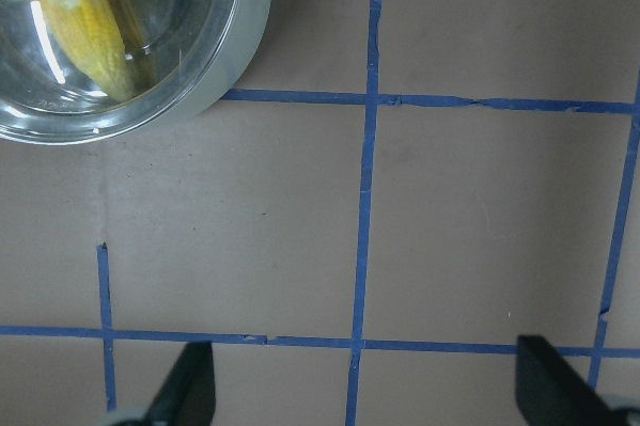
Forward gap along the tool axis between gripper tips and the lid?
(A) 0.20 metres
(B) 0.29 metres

A

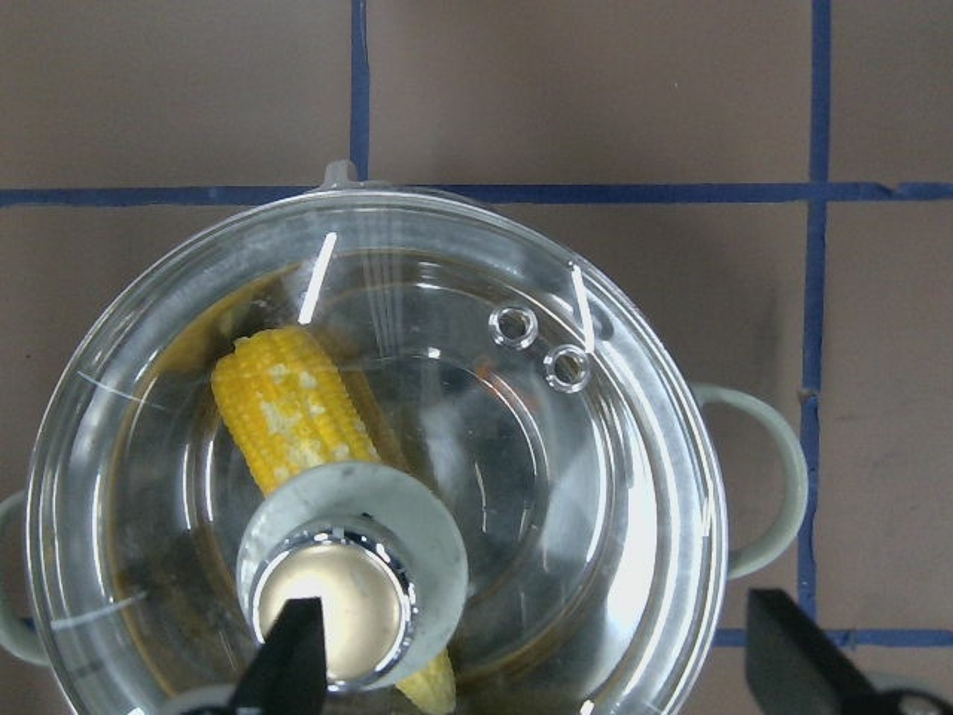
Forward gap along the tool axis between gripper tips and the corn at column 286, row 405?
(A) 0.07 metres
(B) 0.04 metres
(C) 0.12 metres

C

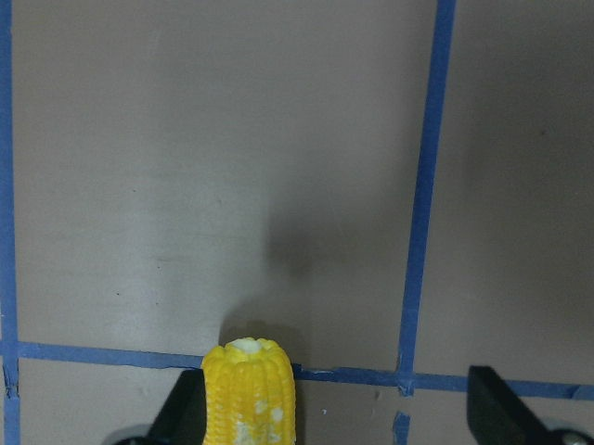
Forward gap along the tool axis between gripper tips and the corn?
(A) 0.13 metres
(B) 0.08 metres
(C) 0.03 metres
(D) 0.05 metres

D

